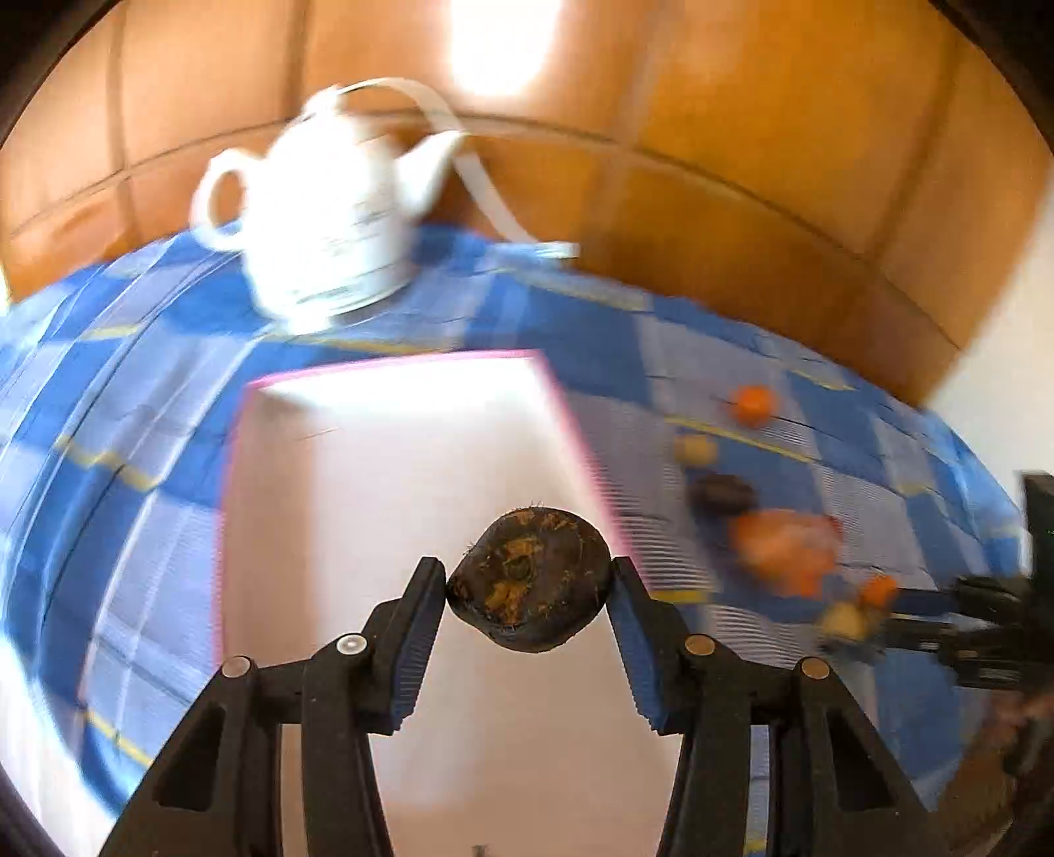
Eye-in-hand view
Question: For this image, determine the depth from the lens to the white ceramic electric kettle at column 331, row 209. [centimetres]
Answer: 22.3 cm

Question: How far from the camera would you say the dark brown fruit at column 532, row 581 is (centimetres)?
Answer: 10.1 cm

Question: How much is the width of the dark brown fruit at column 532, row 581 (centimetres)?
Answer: 3.8 cm

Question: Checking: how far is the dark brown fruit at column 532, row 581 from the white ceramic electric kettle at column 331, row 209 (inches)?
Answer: 11.0 in

